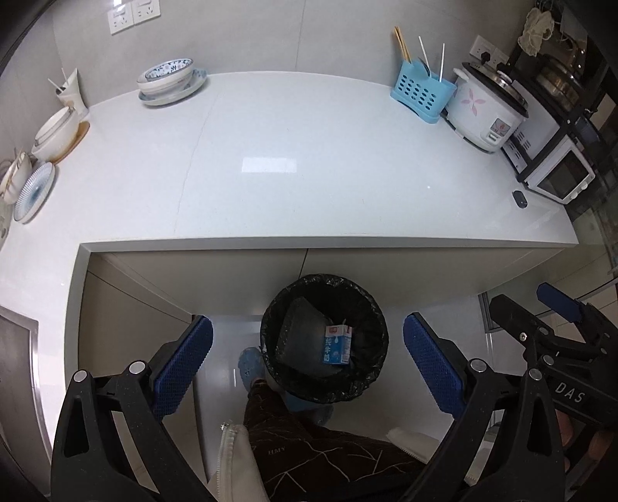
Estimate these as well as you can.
> For this image, is the camera closer to the point at x=277, y=107 or not, when compared with the blue-and-white milk carton at x=337, y=344?
Yes.
> For this image, is the camera closer to the blue utensil basket at x=419, y=93 or not, when compared with the white counter at x=309, y=162?
No.
> For this image, is the camera closer to the point at x=161, y=356 or not, when compared with the point at x=320, y=99?
Yes.
> For this image, is the camera closer to the point at x=233, y=406 or not, when compared with the black-lined trash bin at x=272, y=332?
No.
